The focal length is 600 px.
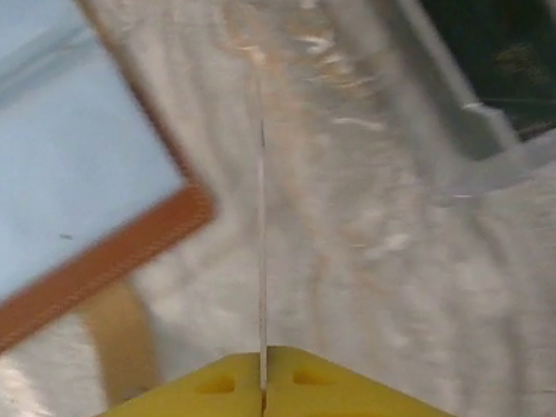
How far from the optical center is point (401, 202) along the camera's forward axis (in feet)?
0.737

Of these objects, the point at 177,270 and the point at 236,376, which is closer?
the point at 236,376

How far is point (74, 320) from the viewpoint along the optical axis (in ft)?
0.721

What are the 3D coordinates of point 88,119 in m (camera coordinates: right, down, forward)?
(-0.068, -0.032, 0.212)

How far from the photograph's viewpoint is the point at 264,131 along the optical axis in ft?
0.725

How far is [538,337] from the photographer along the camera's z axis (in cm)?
22.9

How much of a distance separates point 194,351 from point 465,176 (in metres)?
0.118

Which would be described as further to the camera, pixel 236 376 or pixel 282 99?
pixel 282 99

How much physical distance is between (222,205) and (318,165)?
38mm

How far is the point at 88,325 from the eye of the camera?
0.722 feet

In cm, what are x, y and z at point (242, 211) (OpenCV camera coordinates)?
(-1.3, 0.1, 22.2)

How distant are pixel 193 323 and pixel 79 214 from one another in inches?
2.24

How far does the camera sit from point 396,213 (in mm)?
225

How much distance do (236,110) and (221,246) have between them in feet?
0.166

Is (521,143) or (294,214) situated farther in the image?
(294,214)

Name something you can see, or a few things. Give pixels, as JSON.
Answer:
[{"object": "card", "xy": [261, 245]}]

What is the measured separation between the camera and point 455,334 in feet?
0.747

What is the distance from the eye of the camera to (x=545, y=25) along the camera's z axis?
177 millimetres
